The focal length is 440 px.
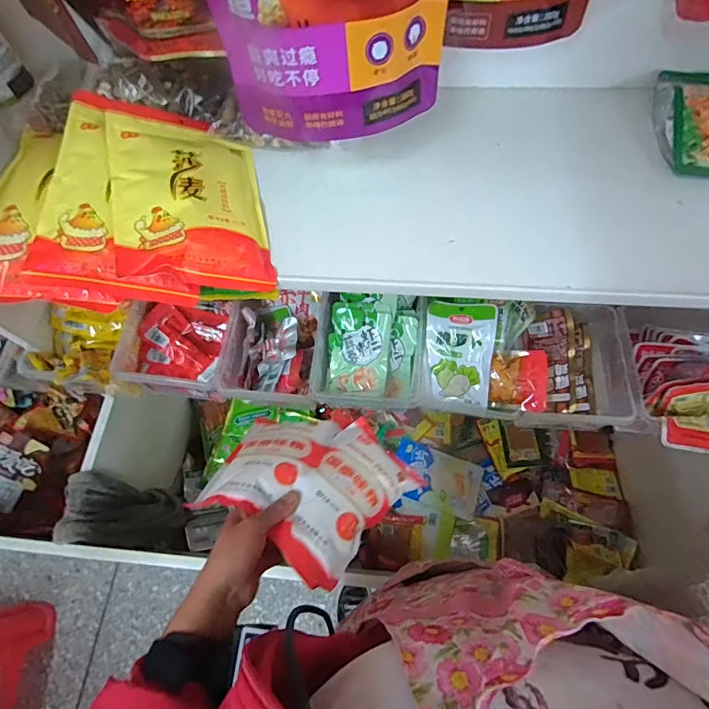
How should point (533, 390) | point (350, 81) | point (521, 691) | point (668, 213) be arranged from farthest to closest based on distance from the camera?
point (533, 390)
point (668, 213)
point (350, 81)
point (521, 691)

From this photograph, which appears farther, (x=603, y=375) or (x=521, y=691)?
(x=603, y=375)

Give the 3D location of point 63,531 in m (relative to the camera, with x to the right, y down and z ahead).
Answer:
(-0.518, 0.316, 0.777)

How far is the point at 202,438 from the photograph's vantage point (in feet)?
3.969

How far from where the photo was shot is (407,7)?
1.171 feet

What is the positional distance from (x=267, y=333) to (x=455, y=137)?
39.7 centimetres

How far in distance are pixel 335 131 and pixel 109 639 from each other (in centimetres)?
144.6

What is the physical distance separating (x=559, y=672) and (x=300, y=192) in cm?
46.6

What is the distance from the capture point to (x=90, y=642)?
48.29 inches

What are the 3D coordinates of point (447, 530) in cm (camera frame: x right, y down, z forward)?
(24.3, 46.1, 114.2)

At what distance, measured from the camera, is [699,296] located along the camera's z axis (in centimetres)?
40.8

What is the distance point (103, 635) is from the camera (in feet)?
4.037

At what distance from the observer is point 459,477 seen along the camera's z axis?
1.181m

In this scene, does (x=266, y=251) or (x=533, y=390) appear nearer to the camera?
(x=266, y=251)

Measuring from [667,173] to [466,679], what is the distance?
0.519 m

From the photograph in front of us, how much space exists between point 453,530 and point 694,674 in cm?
99.8

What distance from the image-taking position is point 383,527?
1.149 m

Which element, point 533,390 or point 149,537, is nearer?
point 533,390

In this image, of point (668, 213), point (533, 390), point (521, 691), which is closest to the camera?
point (521, 691)

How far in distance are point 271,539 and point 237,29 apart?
1.485 feet

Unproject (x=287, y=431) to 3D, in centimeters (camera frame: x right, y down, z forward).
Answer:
(-8.0, 9.2, 51.7)

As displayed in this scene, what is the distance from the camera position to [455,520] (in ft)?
3.758

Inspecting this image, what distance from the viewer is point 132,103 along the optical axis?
478 millimetres
